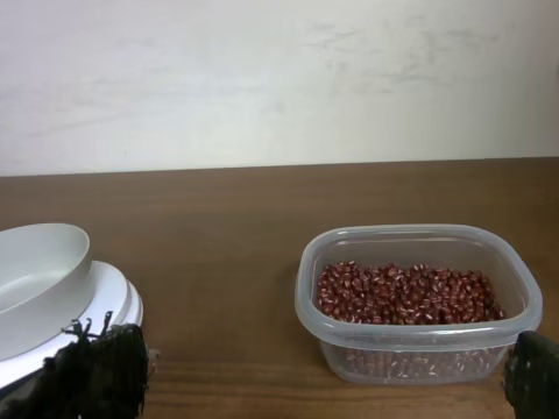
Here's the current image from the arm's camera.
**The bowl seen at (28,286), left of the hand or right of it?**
left

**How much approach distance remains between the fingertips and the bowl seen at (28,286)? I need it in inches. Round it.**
7in

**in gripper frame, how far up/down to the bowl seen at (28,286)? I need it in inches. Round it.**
down 5in

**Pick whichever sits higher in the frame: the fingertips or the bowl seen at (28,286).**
the bowl seen at (28,286)

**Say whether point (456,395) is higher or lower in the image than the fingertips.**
lower

